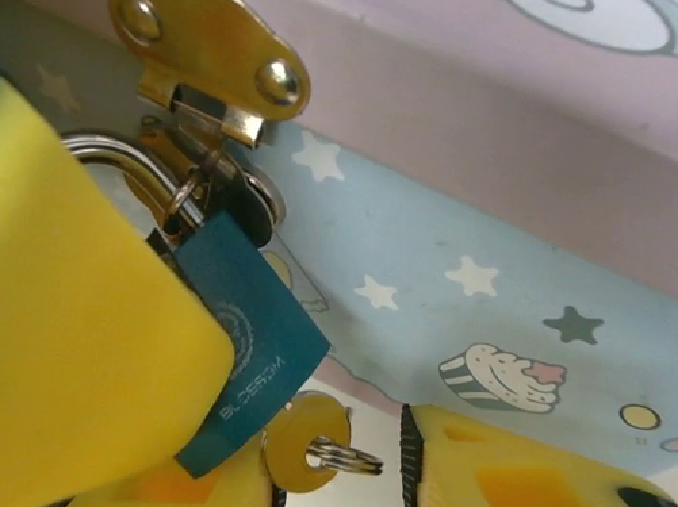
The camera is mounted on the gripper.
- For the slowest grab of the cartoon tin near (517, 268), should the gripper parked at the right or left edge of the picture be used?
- Left
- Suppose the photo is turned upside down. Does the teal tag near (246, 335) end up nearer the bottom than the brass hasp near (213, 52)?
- No
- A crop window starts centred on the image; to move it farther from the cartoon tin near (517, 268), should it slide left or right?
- Left
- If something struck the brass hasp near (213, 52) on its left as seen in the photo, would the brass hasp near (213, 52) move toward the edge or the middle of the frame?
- The middle
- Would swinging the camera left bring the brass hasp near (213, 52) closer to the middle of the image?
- Yes
